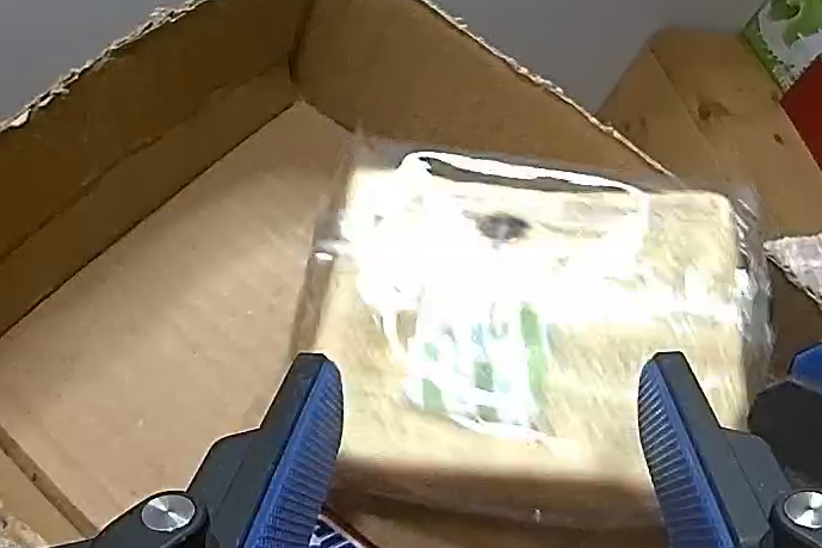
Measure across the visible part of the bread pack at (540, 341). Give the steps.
Physical size ≈ 10.0 cm
Edges: (320, 309), (748, 373)
Size in the image = sqrt((748 - 320)^2 + (373 - 309)^2) = 433 px
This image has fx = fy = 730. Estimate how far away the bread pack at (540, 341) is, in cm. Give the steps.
Depth = focal length * physical size / size in the image = 730 * 10.0 / 433 = 16.9 cm
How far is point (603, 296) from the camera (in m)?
0.167
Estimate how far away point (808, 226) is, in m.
0.738
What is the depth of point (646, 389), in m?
0.115
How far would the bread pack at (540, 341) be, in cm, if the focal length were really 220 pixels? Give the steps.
Depth = focal length * physical size / size in the image = 220 * 10.0 / 433 = 5.1 cm
